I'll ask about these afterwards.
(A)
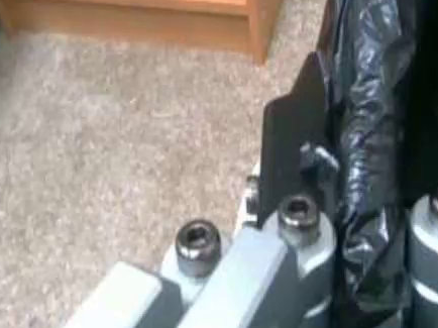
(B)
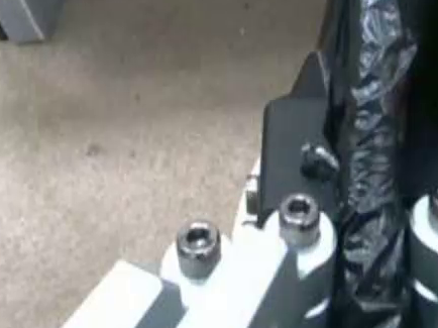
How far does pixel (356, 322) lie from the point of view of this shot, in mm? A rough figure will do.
95
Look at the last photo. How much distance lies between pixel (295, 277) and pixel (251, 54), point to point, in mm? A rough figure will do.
523
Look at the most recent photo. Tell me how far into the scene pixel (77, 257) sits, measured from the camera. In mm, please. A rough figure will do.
502
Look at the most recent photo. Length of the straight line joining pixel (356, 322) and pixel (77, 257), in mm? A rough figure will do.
440
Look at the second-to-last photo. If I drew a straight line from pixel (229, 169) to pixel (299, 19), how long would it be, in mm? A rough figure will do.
211
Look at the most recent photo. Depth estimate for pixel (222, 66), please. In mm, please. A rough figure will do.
598
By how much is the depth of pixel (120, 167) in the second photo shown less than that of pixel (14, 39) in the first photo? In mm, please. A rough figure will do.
189
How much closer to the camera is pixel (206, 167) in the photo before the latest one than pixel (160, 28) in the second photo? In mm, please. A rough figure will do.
116
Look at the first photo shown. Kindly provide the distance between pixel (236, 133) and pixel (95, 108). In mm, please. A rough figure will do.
189
